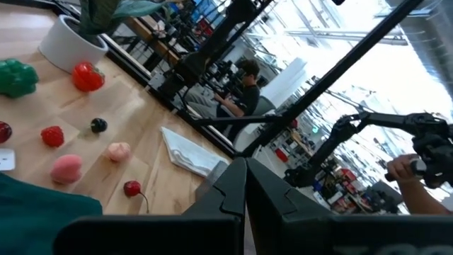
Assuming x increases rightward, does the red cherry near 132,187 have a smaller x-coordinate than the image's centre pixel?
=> Yes
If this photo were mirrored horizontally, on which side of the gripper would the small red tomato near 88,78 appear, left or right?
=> Right
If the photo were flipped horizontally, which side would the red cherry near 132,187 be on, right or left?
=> Right
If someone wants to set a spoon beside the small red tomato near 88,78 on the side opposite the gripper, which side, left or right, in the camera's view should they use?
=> Left
